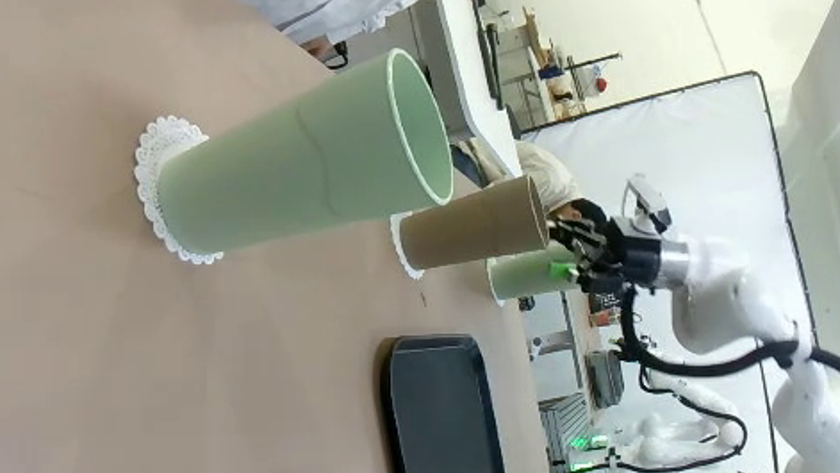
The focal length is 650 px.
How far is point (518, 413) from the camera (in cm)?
109.3
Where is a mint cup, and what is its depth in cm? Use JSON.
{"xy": [357, 150], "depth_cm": 30.6}
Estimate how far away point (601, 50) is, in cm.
463.2
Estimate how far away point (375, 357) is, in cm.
60.0
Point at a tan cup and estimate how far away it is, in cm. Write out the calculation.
Pixel: (494, 222)
Edges: (402, 241), (541, 210)
Span in pixels = √((541 - 402)² + (241 - 210)²) = 142 px
True span ≈ 16.2 cm
Depth = focal length · true span / span in pixels = 650 · 16.2 / 142 = 74.2 cm
